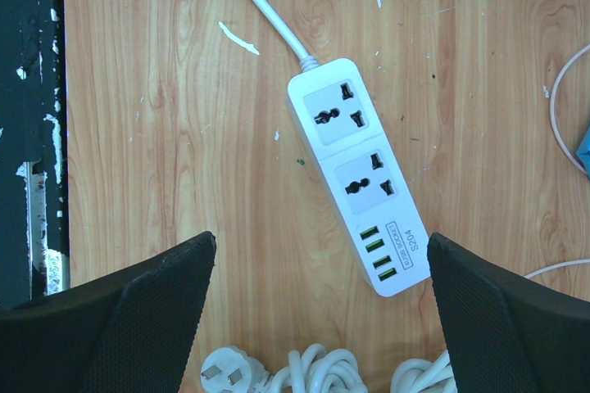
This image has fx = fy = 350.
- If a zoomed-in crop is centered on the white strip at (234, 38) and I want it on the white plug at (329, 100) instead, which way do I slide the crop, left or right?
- right
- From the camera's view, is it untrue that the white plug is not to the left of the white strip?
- no
